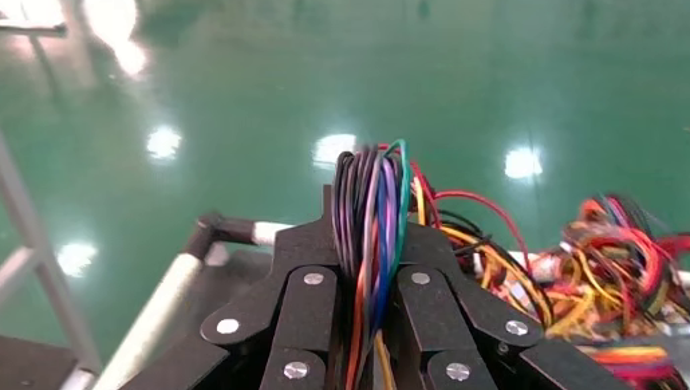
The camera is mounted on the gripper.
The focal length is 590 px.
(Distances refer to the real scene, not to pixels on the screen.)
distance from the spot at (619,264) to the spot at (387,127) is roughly 189 centimeters
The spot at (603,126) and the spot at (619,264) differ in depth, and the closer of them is the spot at (619,264).
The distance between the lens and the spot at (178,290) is 62 centimeters.
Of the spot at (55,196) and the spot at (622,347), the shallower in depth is the spot at (622,347).
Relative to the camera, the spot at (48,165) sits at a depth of 226 centimeters.
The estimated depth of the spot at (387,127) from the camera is 231 centimeters.
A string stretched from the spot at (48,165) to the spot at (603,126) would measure 214 centimeters.
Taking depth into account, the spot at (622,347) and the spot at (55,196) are 210 centimeters apart.
